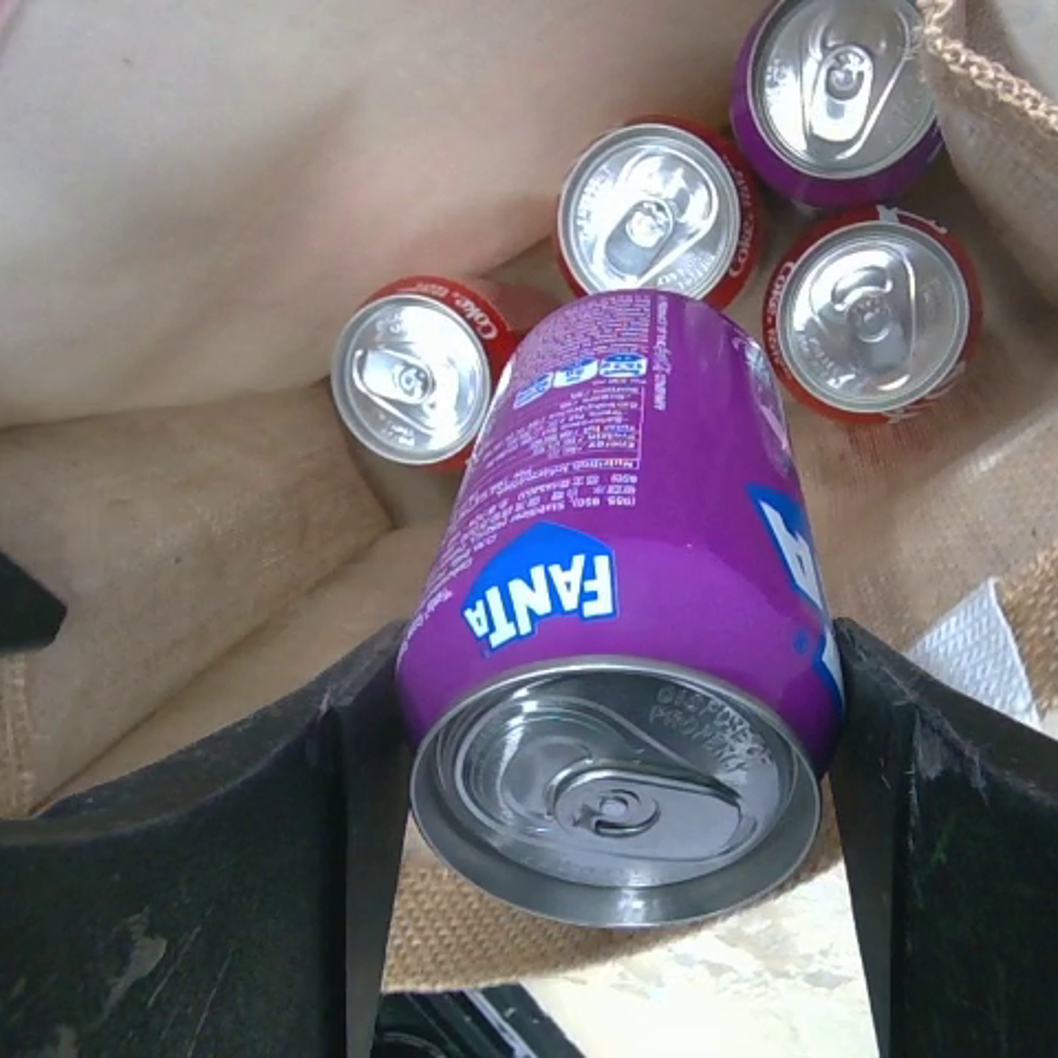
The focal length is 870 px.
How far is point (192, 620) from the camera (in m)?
0.271
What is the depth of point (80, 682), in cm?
22.5
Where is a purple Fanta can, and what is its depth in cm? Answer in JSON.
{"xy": [622, 693], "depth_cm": 10.5}
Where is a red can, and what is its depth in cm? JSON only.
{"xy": [871, 309], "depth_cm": 25.1}
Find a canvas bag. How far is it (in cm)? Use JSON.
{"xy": [162, 252], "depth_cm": 25.2}
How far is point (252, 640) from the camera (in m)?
0.293
